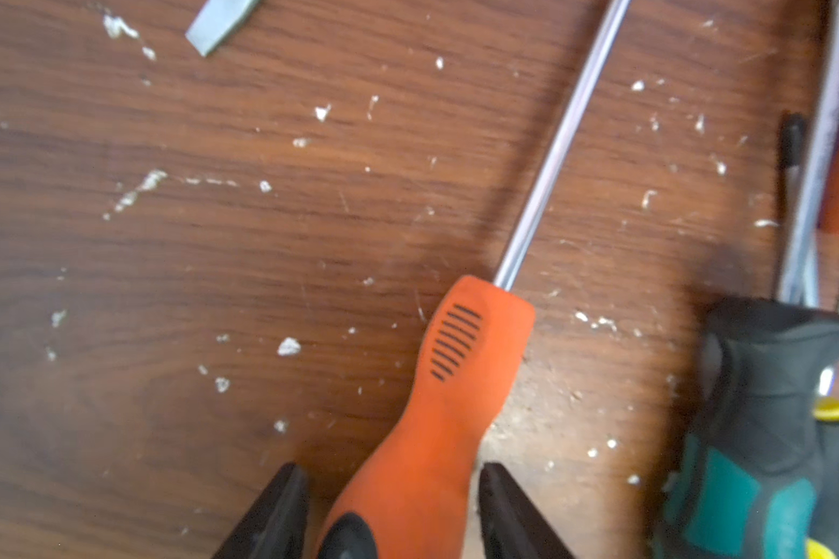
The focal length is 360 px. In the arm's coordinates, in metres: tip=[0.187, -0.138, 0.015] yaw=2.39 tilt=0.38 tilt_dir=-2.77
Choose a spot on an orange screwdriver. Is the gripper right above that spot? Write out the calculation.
Orange screwdriver: at (456, 360)
Spot straight below the gripper: (388, 467)
Gap right in the picture ~ 0.014 m
Gap up in the picture ~ 0.031 m
Picture right, in the arm's axes = (cos(yaw), sin(yaw)) = (cos(2.39), sin(2.39)) = (-0.731, 0.683)
Picture up, in the arm's axes = (-sin(yaw), cos(yaw)) = (-0.683, -0.731)
Move = gap right * picture right + gap up * picture up = 0.014 * (-0.731, 0.683) + 0.031 * (-0.683, -0.731) = (-0.031, -0.013) m
New position = tip + move = (0.187, -0.138) + (-0.031, -0.013) = (0.156, -0.151) m
Distance to move = sqrt((-0.031)**2 + (-0.013)**2) = 0.034 m
Lined up (within 0.02 m)? 0.034 >= 0.02, so no
